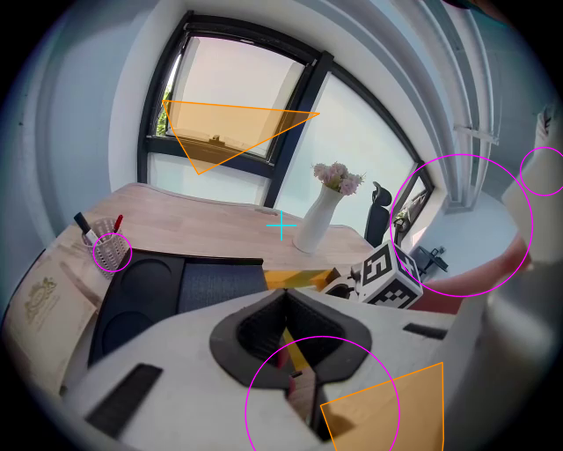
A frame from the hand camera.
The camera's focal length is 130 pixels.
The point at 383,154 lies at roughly 106.9 cm from the camera.
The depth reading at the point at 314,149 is 92.7 cm.
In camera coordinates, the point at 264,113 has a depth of 78.4 cm.
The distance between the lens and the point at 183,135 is 72.4 cm.
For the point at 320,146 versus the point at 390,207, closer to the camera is the point at 320,146.
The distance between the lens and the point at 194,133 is 74.9 cm.
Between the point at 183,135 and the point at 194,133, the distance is 8.2 cm.
